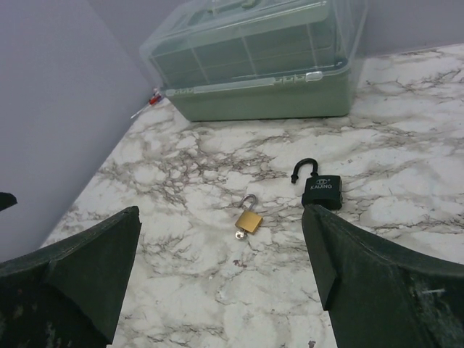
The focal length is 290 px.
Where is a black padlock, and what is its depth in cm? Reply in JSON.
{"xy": [322, 188], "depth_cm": 42.0}
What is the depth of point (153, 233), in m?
0.546
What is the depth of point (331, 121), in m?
0.534
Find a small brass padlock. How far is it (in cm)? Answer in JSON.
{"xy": [249, 221], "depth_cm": 46.0}
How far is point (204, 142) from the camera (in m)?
0.657
